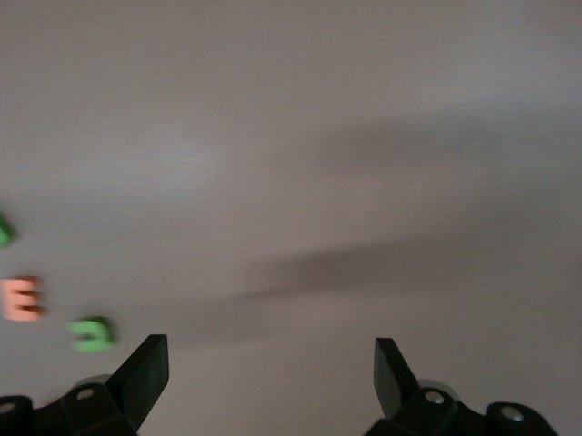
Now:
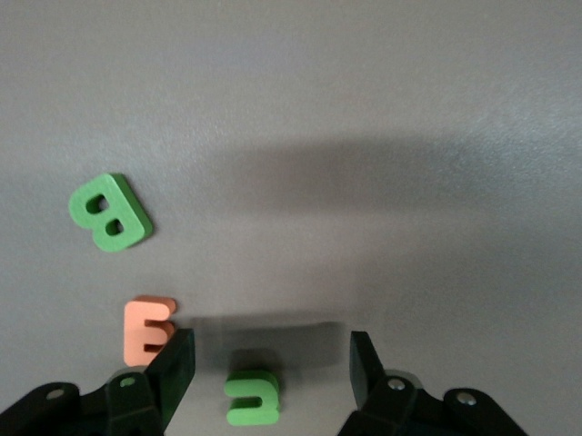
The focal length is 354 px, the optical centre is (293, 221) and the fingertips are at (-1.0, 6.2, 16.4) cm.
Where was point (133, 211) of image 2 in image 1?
out of view
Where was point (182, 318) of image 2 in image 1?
[46, 289]
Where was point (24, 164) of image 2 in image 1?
out of view
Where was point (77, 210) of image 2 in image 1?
out of view
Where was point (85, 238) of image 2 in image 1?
out of view
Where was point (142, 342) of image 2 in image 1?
[17, 304]
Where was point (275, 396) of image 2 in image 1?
[104, 331]
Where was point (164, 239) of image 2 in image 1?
[25, 240]
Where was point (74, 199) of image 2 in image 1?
out of view
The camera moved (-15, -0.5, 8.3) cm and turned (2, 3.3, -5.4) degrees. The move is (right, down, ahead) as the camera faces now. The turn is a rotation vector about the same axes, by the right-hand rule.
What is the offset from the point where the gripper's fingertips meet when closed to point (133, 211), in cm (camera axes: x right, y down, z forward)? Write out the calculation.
In image 1: out of view, so can't triangulate
Depth ~ 14.7 cm
Right of the camera = (x - centre x) * depth / focal length = (133 - 293) * 14.7 / 354 = -6.6 cm
Down from the camera = (y - centre y) * depth / focal length = (211 - 221) * 14.7 / 354 = -0.4 cm
From the fingertips = (right, down, depth) - fingertips = (-6.6, -0.4, 14.7) - (-1.0, 6.2, 16.4) = (-5.6, -6.6, -1.7) cm
Would the fingertips close on that exact spot? no
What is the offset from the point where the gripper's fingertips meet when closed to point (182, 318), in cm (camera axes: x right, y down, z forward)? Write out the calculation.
In image 1: (46, 289)
Lens distortion: small
Without the rotation = (46, 289) rotated by (-2, -3.3, 5.4) degrees = (6, 279)
Shift in x = 6 - 182 = -176 px
Pixels from centre = 6 - 293 = -287 px
Depth = (focal length * move right - pixels from centre * move ahead) / shift = (354 * (-15) - (-287) * 8.3) / (-176) = (-5310 - (-2382.1)) / (-176) = -2927.9 / (-176) = 16.6 cm
Right of the camera = (x - centre x) * depth / focal length = (182 - 293) * 16.6 / 354 = -5.2 cm
Down from the camera = (y - centre y) * depth / focal length = (318 - 221) * 16.6 / 354 = 4.5 cm
From the fingertips = (right, down, depth) - fingertips = (-5.2, 4.5, 16.6) - (-1.0, 6.2, 16.4) = (-4.2, -1.7, 0.2) cm
Would the fingertips close on that exact spot? maybe
